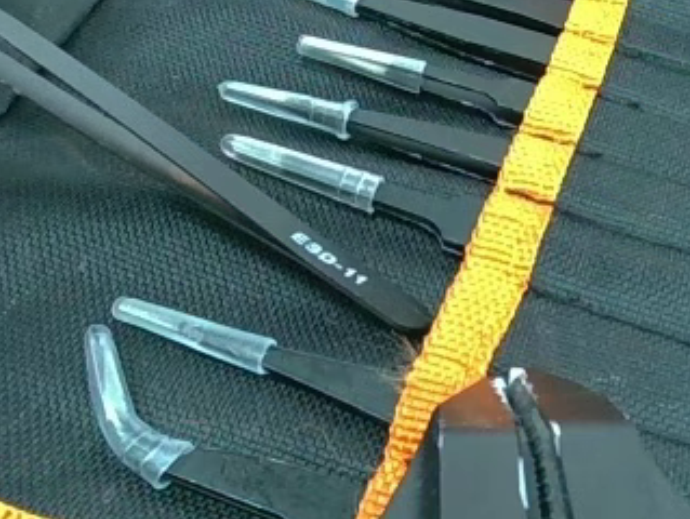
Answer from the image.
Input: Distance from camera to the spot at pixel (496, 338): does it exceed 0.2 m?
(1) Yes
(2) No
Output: (2) No
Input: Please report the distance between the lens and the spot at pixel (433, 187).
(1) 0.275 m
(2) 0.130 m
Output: (2) 0.130 m
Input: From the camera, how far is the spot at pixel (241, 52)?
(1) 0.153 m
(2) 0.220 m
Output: (1) 0.153 m
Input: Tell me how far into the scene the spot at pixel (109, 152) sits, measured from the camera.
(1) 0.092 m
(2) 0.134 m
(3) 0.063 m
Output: (2) 0.134 m
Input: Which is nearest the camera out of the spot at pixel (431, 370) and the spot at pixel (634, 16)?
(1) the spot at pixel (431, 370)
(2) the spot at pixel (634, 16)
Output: (1) the spot at pixel (431, 370)
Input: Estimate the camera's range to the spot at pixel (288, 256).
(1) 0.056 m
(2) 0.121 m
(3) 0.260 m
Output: (2) 0.121 m
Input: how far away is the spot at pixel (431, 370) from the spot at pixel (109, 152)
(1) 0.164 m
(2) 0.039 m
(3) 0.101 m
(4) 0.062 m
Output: (4) 0.062 m
